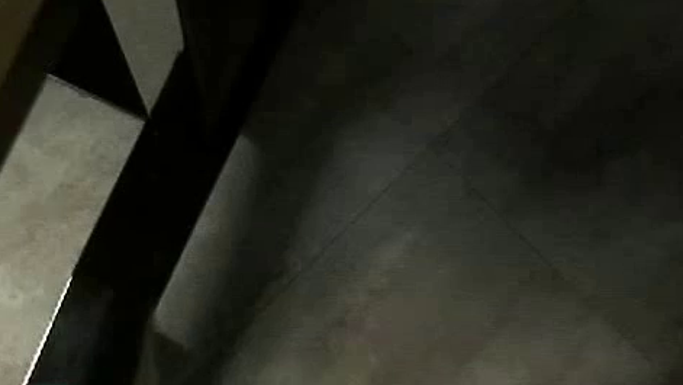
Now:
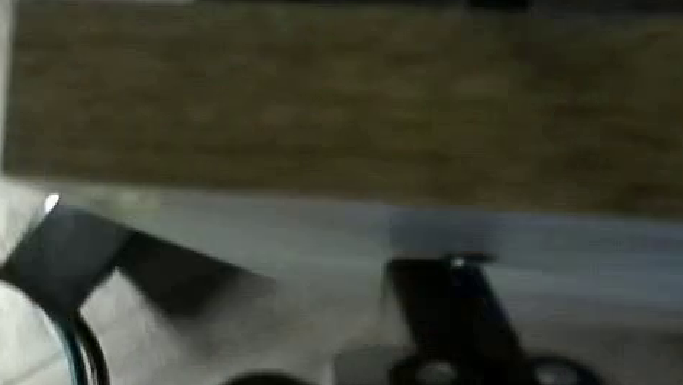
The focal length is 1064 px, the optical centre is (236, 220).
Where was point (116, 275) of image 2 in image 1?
out of view
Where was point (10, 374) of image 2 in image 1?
out of view
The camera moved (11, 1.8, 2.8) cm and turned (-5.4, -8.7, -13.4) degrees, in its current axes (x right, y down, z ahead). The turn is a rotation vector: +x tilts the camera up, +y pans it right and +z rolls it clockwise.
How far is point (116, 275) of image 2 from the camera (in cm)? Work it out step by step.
Match in image 1: out of view, so can't triangulate
Depth ≈ 94.4 cm
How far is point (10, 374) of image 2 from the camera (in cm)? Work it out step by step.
Match in image 1: out of view, so can't triangulate
Depth ≈ 95.3 cm
